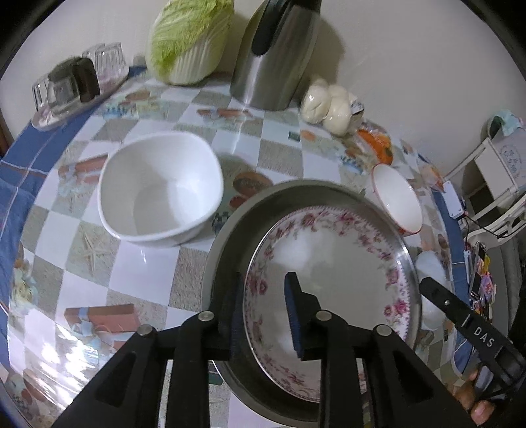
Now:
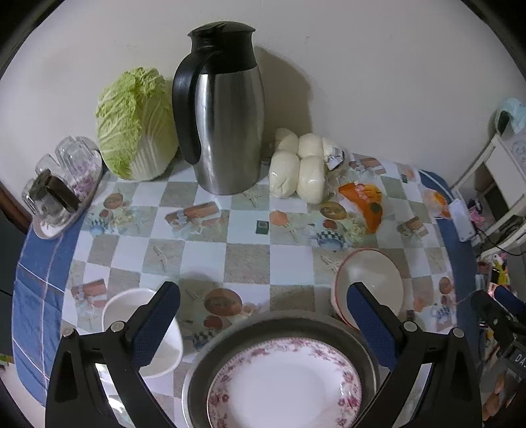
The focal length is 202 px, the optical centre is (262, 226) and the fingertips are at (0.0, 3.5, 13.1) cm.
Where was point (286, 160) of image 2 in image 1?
[322, 90]
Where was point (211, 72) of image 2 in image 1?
[291, 4]
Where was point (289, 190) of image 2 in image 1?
[321, 114]
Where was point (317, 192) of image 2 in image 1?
[345, 121]
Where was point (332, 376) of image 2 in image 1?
[376, 275]
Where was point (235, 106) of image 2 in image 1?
[296, 37]
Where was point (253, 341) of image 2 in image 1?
[307, 205]
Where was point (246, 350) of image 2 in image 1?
[300, 210]
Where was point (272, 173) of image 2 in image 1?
[309, 97]
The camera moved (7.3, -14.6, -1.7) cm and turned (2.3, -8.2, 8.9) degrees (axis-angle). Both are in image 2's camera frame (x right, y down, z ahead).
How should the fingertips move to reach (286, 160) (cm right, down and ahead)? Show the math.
Same point in image 1: (322, 90)
Lens distortion: too large to triangulate
Estimated depth: about 30.5 cm
Right of the camera: about 3.7 cm
Down from the camera: about -10.3 cm
From the fingertips = (right, down, depth) - fingertips = (3.7, -10.3, 30.5) - (0.0, 3.5, 13.1) = (3.7, -13.8, 17.4) cm
Between the fingers? no
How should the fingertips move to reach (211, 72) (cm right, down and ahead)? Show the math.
Same point in image 1: (291, 4)
Lens distortion: too large to triangulate
Estimated depth: about 17.7 cm
Right of the camera: about -5.8 cm
Down from the camera: about -17.6 cm
From the fingertips = (right, down, depth) - fingertips = (-5.8, -17.6, 17.7) - (0.0, 3.5, 13.1) = (-5.8, -21.1, 4.6) cm
Between the fingers? no
